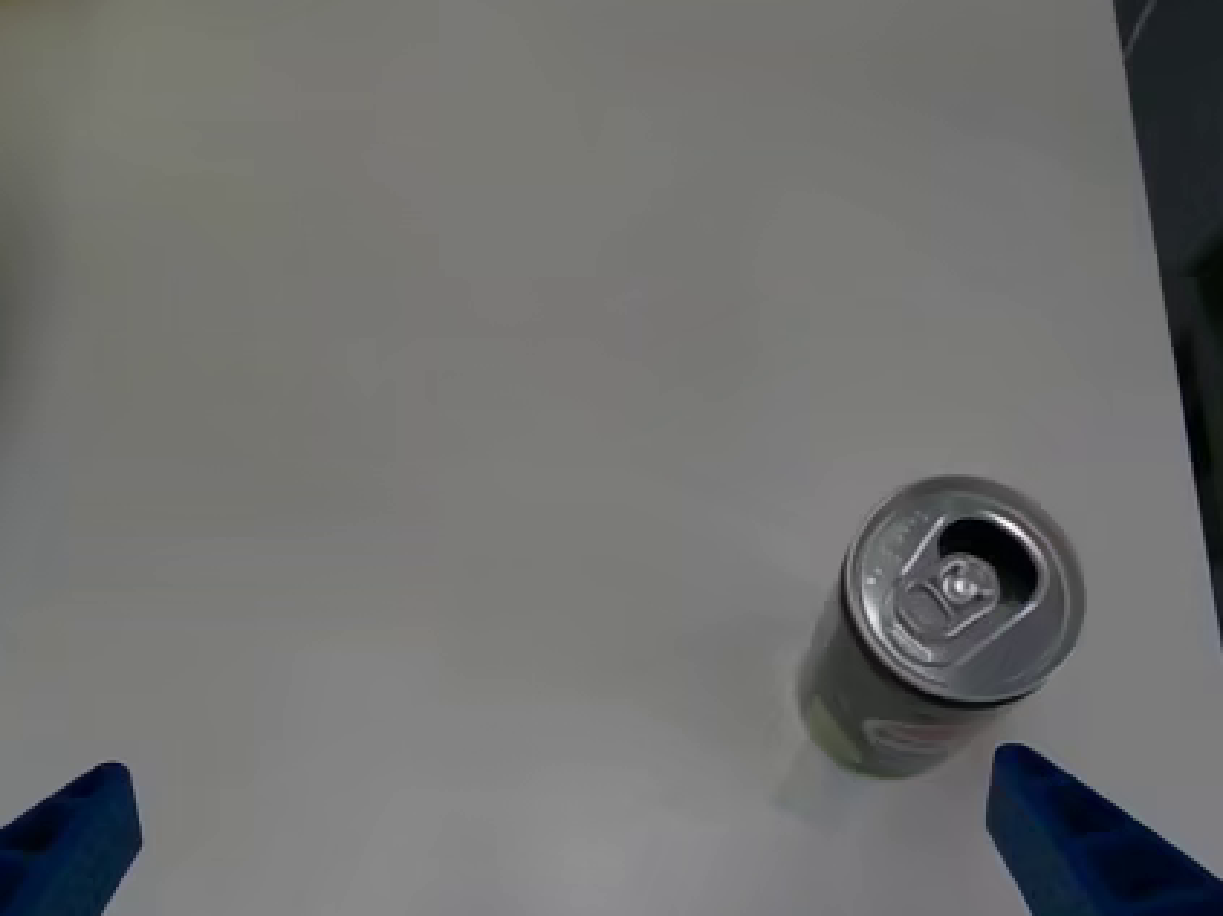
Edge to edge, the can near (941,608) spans 4.6 cm.
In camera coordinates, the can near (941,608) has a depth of 24.8 cm.
